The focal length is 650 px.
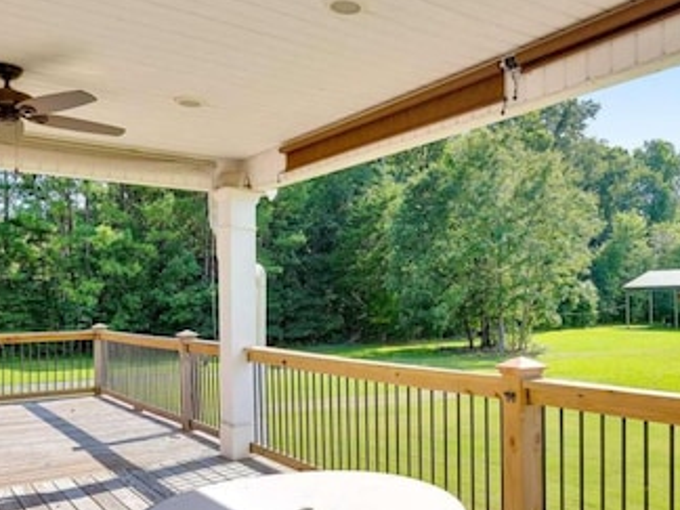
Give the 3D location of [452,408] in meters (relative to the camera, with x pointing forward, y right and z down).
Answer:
(11.50, 2.05, 2.78)

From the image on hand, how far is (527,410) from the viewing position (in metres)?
3.10

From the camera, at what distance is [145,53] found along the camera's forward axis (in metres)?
3.66

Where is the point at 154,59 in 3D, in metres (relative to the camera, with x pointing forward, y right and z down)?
(3.75, -0.99, -1.05)

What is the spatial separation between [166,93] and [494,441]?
6.23m

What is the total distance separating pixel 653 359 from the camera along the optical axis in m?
18.5

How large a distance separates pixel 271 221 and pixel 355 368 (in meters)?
20.0

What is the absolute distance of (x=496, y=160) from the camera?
20.6 metres

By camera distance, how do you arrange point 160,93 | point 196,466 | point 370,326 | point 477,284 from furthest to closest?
point 370,326
point 477,284
point 196,466
point 160,93

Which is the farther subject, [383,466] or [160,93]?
[383,466]

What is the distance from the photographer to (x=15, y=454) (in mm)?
6175

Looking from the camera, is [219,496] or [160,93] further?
[160,93]

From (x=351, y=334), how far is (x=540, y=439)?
22.5 m

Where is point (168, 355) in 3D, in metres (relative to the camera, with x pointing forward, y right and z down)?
(7.78, -1.98, 1.20)

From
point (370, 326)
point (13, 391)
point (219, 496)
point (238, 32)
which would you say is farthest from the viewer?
point (370, 326)

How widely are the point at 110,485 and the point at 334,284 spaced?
794 inches

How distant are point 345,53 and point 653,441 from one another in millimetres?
7587

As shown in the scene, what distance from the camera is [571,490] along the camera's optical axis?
6520mm

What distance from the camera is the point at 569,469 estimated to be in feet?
24.4

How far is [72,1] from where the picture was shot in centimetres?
305

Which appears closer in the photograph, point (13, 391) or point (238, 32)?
point (238, 32)

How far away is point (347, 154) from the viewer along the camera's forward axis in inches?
194

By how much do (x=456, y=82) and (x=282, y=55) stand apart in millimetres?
1020
